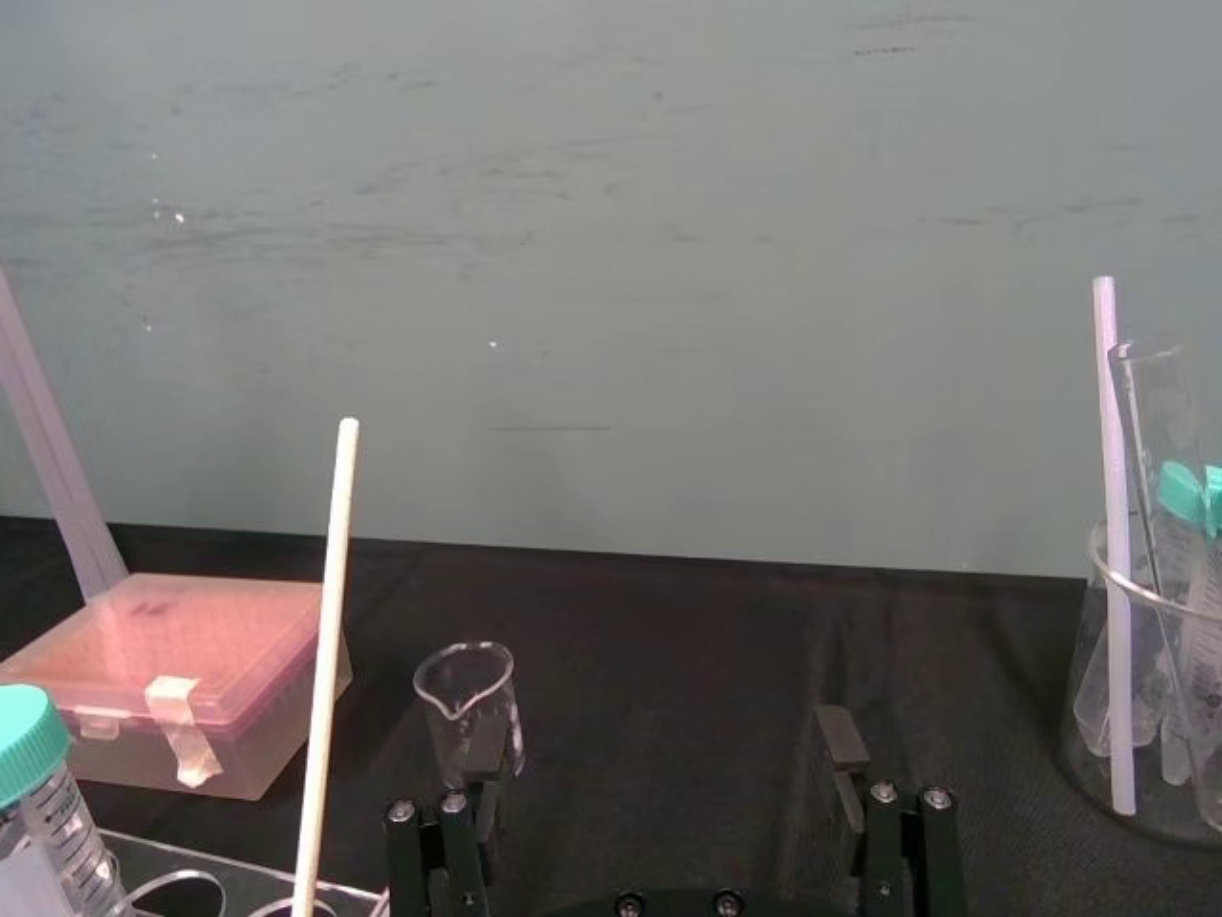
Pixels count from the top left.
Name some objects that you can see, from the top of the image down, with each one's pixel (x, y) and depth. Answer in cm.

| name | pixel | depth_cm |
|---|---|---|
| white stick | [1116, 486] | 25.9 |
| small glass beaker | [1180, 543] | 24.9 |
| small glass beaker | [1169, 684] | 25.7 |
| pink plastic box | [197, 684] | 29.2 |

